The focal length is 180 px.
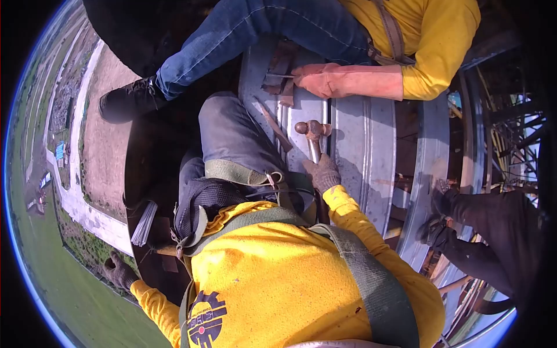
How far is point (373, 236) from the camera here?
1.143ft

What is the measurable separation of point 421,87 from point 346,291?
0.438 m

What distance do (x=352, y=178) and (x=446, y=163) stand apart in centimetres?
65.3

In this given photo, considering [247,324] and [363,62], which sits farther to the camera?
[363,62]

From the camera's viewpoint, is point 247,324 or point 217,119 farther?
point 217,119

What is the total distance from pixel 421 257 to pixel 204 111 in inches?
49.68

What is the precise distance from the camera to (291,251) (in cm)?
24.8

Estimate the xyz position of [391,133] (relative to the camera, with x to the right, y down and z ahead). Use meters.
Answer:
(0.447, -0.162, 0.599)

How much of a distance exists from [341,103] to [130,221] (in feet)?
2.769

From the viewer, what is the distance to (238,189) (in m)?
0.369

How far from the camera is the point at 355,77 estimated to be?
0.353 meters

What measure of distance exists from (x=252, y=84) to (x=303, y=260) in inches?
20.61

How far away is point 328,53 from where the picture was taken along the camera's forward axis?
0.389m

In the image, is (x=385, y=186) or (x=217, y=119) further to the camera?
(x=385, y=186)

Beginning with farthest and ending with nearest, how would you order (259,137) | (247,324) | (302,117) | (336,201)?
(302,117) > (259,137) > (336,201) > (247,324)

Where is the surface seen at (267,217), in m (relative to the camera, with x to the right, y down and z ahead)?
(-0.022, 0.079, 0.321)

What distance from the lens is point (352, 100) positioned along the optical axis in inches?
22.64

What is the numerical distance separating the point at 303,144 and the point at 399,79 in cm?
34.9

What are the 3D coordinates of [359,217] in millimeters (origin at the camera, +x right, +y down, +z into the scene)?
(191, 102, 388)

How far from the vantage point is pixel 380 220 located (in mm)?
616

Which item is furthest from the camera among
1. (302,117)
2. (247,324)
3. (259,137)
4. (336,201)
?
(302,117)

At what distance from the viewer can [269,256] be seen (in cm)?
24.8

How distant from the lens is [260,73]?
20.65 inches
